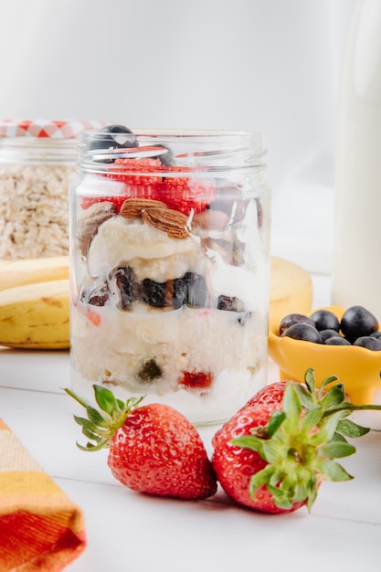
1. From this photo, how wide is the glass mason jar at (171, 268) in m?
0.078
2. What's the camera depth reading for the ripe banana at (288, 291) in m?
0.631
3. Compute the depth of the almond on oats at (92, 222) in camera coordinates. Answer in m.
0.504
4. In the real world, how long is the sliced strawberry in jar at (131, 181) in m?
0.035
5. Need to know how long the glass mason jar at (171, 268) is before moving on. Answer in m.
0.112
